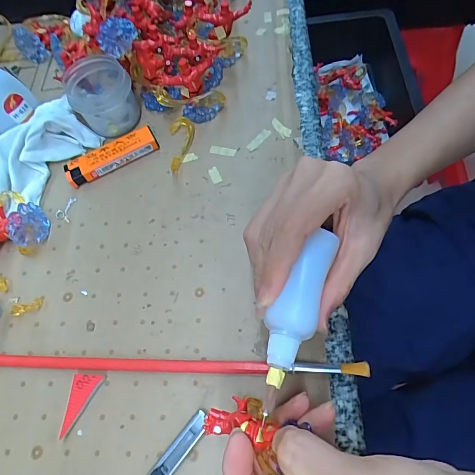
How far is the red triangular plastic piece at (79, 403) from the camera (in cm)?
24.0
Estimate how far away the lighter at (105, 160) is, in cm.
31.8
